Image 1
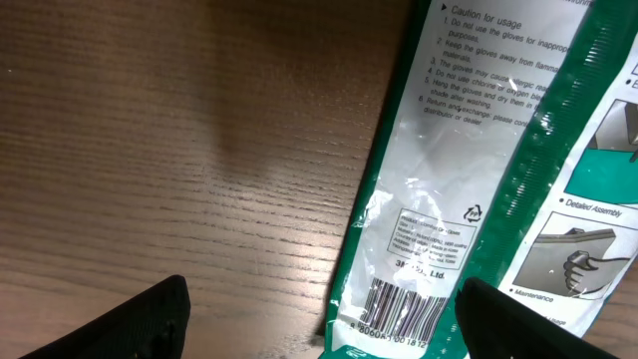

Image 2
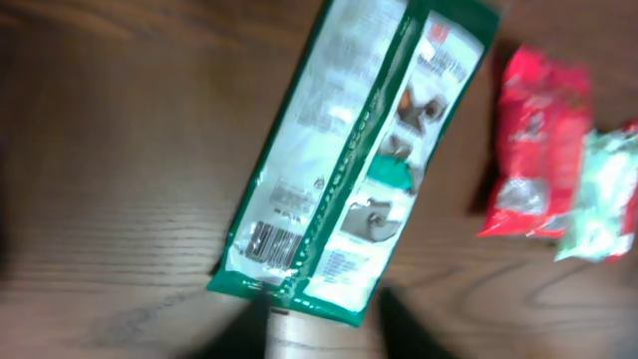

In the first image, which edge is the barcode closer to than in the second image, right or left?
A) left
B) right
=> B
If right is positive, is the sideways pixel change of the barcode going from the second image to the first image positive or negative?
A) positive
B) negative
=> A
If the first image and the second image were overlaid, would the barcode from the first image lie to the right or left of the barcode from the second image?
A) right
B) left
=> A
